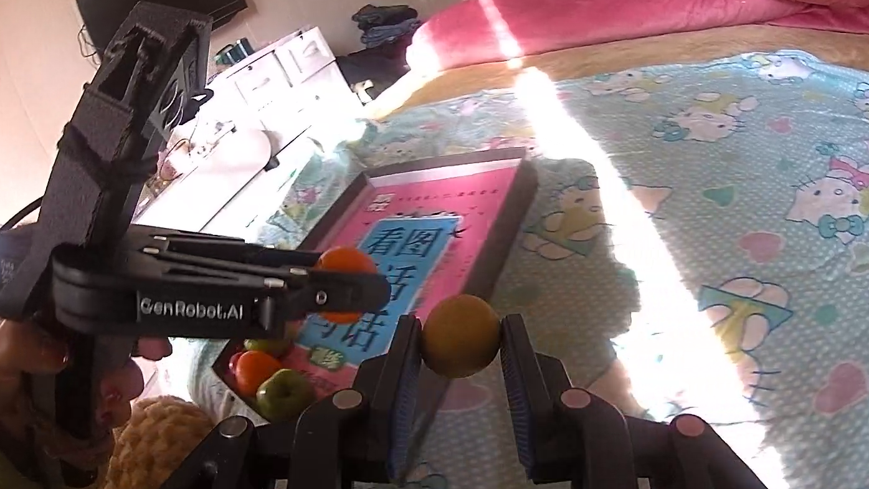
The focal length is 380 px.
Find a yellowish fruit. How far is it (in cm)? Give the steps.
Location: (461, 337)
Opposite edges: (460, 294), (460, 377)
Size in the image = 377 - 294 = 83 px
Real size ≈ 2.8 cm
Depth = focal length * real size / size in the image = 380 * 2.8 / 83 = 12.8 cm
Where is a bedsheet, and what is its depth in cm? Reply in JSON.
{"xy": [739, 245], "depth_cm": 21.3}
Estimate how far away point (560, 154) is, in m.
0.390
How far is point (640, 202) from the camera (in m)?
0.289
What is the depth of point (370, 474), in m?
0.065
